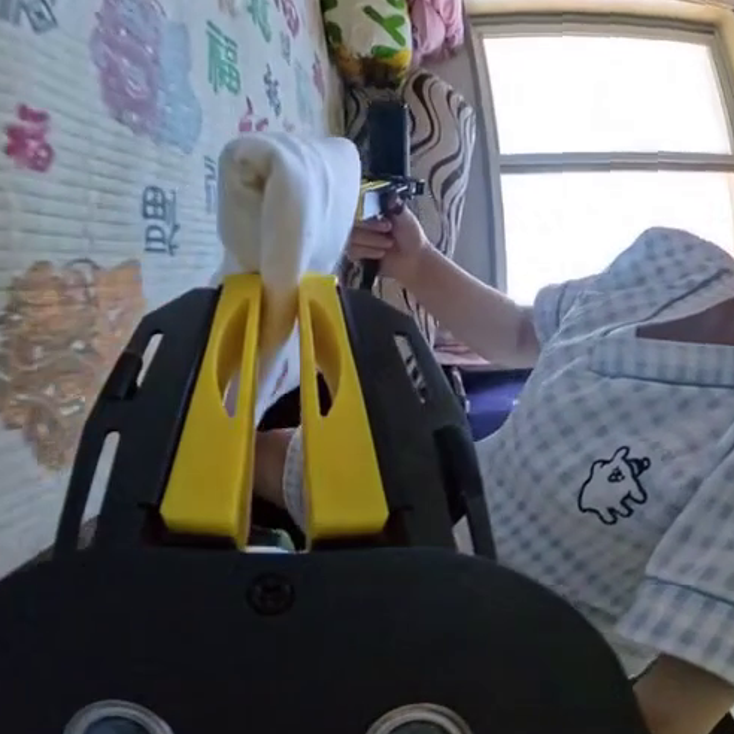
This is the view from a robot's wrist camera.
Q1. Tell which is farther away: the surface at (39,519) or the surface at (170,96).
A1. surface at (170,96)

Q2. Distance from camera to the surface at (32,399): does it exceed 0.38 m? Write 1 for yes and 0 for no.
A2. 0

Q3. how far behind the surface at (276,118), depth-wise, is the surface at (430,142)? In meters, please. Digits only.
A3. 0.532

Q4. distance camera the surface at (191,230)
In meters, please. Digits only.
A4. 0.395

